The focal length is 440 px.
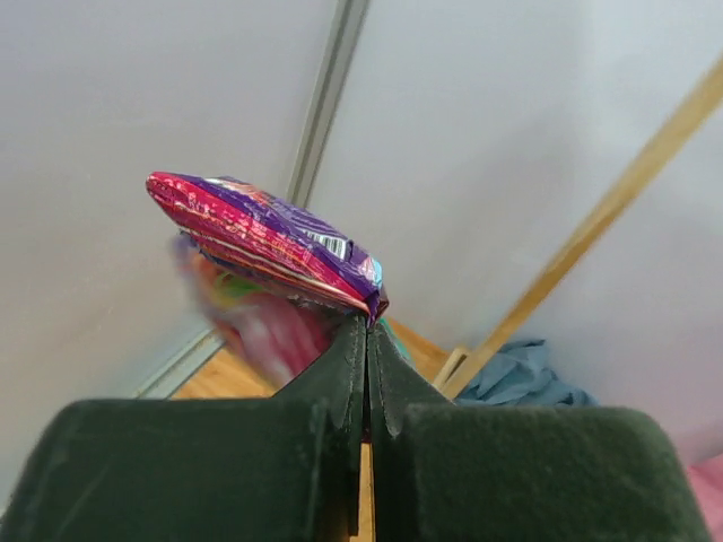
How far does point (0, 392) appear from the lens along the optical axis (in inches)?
15.09

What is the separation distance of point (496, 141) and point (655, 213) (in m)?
0.208

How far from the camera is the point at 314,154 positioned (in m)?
0.666

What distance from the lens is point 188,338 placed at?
643mm

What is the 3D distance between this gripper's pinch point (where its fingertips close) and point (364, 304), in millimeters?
24

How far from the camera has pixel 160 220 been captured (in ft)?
1.517

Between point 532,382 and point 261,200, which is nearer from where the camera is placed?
point 261,200

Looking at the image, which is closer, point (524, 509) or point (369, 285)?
point (524, 509)

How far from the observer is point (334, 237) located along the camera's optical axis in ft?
0.443

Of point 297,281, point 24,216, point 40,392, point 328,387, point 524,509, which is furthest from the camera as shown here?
point 40,392

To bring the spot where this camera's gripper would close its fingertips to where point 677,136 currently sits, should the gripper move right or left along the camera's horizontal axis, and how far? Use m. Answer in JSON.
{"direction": "right", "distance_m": 0.236}

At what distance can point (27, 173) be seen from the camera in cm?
29.8

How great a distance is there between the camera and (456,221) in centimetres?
63.3

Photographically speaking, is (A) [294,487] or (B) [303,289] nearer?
(A) [294,487]

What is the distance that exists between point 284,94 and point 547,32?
31.1 cm

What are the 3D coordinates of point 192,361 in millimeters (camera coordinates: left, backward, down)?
(241, -603, 119)

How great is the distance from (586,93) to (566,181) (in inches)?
4.11

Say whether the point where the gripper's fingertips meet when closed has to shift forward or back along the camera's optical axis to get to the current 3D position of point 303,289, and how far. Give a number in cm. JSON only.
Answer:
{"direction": "back", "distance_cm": 2.4}

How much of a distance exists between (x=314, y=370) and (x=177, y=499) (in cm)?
6.8

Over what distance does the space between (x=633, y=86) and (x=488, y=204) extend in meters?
0.209

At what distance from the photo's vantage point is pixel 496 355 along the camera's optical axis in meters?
0.600

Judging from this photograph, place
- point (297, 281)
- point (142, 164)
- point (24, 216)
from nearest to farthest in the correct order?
1. point (297, 281)
2. point (24, 216)
3. point (142, 164)

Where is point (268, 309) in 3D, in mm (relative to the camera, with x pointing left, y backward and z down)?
(31, -137, 11)

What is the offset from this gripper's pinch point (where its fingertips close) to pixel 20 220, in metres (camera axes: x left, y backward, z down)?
(0.249, -0.163, -0.058)

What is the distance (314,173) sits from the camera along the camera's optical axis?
27.11 inches

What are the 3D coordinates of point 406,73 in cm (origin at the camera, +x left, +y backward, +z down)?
(-4.7, -55.2, -25.3)

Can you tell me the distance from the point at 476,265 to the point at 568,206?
0.514 feet
